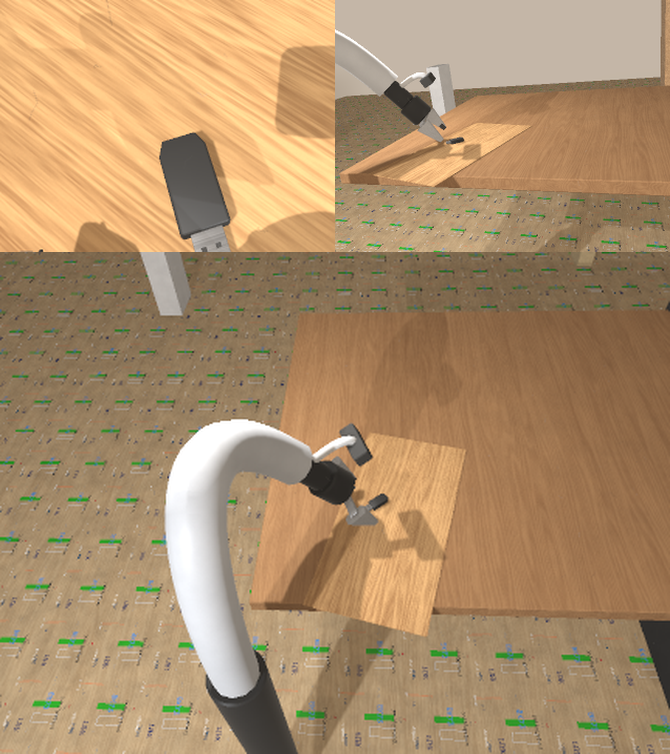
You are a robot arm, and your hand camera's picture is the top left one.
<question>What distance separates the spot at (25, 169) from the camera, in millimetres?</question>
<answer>180 millimetres</answer>
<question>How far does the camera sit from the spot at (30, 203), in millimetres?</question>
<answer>175 millimetres</answer>
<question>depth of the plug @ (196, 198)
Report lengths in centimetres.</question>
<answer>15.7 centimetres</answer>
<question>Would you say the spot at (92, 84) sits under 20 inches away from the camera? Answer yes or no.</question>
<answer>yes</answer>
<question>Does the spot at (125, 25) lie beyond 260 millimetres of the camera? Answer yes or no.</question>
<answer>no</answer>
